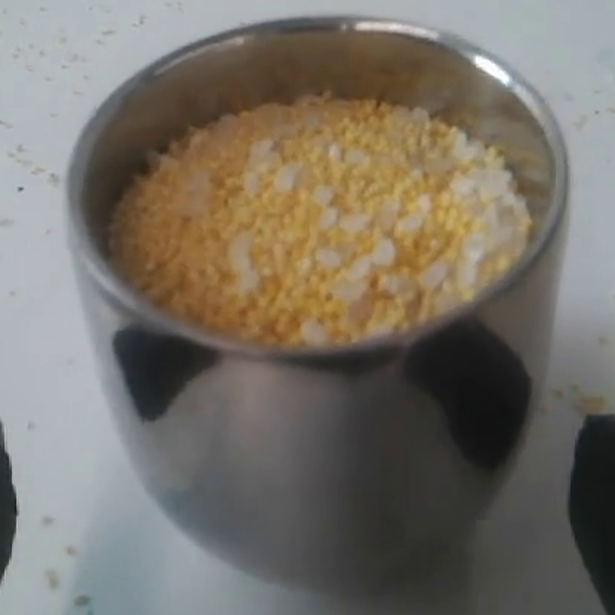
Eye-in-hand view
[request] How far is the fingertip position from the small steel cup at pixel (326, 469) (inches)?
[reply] ~1.2 inches.
